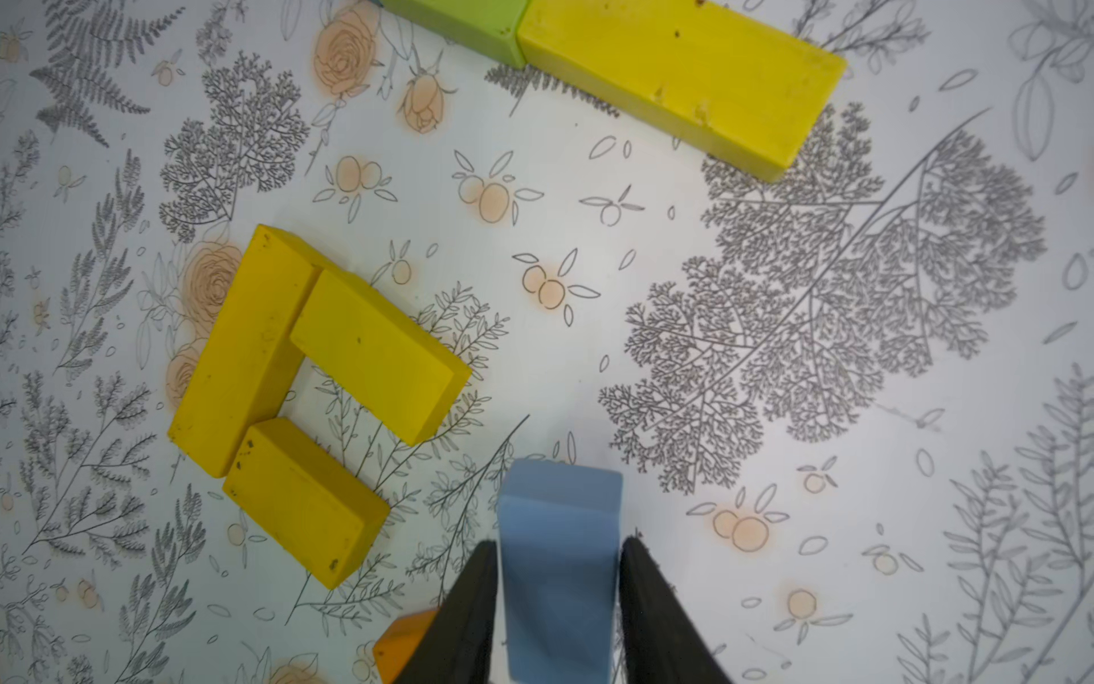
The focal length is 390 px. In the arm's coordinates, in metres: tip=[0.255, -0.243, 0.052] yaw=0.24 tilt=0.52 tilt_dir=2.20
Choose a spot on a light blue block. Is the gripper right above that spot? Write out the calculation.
Light blue block: at (559, 510)
Where the gripper would land: (552, 557)
Offset right in the picture ~ 0.004 m
Offset up in the picture ~ 0.017 m
Picture right, in the arm's axes = (cos(yaw), sin(yaw)) = (cos(0.24), sin(0.24)) = (0.971, 0.238)
Picture up, in the arm's axes = (-sin(yaw), cos(yaw)) = (-0.238, 0.971)
Move = offset right * picture right + offset up * picture up = 0.004 * (0.971, 0.238) + 0.017 * (-0.238, 0.971) = (0.000, 0.017) m
Goal = tip + move = (0.255, -0.243) + (0.000, 0.017) = (0.255, -0.226) m
Distance to move = sqrt(0.000**2 + 0.017**2) = 0.017 m
Lined up (within 0.02 m)? 0.017 < 0.02, so yes
